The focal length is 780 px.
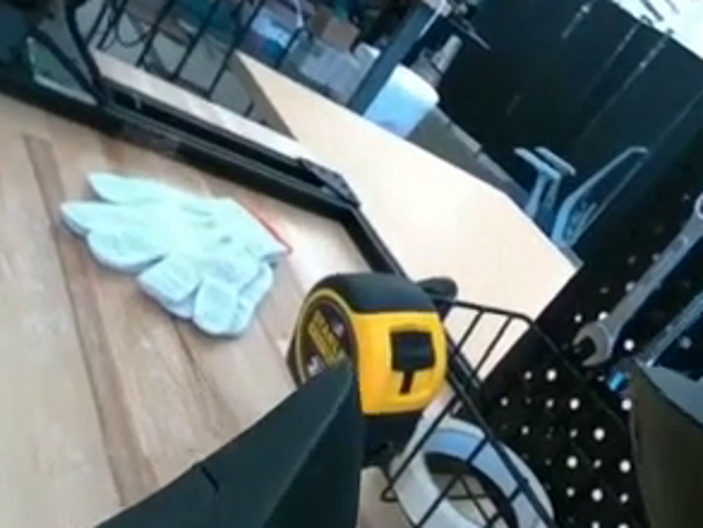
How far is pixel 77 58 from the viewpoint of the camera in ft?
2.189

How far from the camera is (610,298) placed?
47.9 cm

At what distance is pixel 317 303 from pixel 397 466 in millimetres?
109

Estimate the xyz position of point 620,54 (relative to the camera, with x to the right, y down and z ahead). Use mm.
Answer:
(1488, -1159, 4170)

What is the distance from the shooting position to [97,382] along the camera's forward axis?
1.369 ft

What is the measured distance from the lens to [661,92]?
4037 millimetres

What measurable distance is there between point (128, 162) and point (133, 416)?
0.965ft

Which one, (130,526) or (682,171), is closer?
(130,526)

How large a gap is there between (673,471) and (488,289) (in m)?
0.908

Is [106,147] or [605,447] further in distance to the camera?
[106,147]

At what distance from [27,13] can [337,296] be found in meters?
0.381

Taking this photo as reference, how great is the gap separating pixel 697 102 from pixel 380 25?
5.850 feet

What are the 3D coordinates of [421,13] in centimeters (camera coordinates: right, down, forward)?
(29.1, -101.9, 315.7)

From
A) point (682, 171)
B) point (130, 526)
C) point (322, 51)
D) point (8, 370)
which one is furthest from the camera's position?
point (322, 51)

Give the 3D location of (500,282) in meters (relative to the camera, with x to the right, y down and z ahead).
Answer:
(0.204, 0.025, 1.042)

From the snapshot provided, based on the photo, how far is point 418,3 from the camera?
3150mm

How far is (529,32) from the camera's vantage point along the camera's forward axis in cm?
444.7

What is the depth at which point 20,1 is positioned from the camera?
23.66 inches

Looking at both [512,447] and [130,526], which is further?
[512,447]

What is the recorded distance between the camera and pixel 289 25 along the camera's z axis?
3130 mm

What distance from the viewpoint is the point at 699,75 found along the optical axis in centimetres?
395.2

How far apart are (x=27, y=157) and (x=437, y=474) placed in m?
0.355

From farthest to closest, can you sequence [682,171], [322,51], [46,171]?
[322,51]
[46,171]
[682,171]
